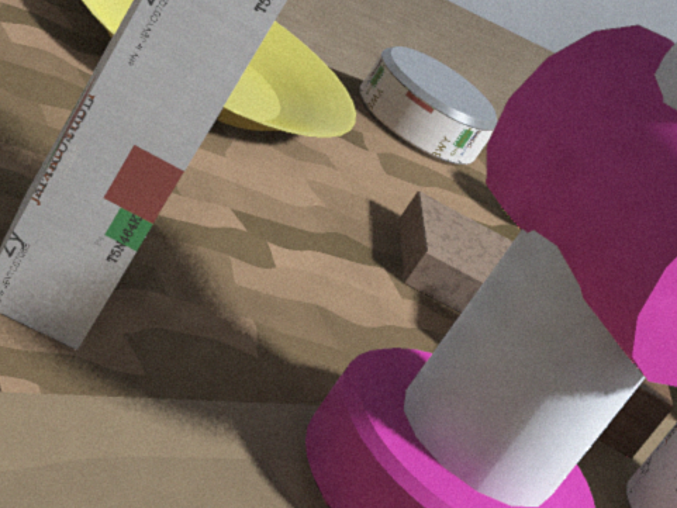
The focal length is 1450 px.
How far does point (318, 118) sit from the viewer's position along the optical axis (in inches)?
30.93

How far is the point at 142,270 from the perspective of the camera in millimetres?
579

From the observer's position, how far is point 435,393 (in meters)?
0.511

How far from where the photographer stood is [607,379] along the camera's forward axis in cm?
48.5

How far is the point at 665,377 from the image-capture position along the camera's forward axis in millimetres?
473

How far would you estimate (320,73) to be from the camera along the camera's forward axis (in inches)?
32.72

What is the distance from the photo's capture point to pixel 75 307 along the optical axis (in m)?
0.501

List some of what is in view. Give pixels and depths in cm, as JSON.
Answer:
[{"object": "box", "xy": [159, 85], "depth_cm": 46.4}]

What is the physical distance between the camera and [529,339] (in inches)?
19.06
